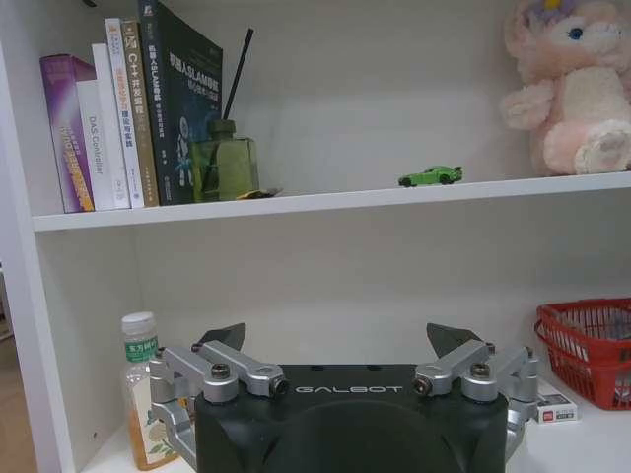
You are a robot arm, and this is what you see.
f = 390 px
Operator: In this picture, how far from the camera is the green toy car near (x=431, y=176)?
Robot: 49.7 centimetres
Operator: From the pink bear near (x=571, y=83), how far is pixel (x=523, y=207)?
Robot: 21.7 centimetres
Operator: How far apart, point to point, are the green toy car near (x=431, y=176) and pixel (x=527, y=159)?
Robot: 29.0 centimetres
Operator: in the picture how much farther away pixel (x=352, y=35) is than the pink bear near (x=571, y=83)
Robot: 10.6 centimetres
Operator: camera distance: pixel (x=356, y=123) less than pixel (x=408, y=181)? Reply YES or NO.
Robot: NO
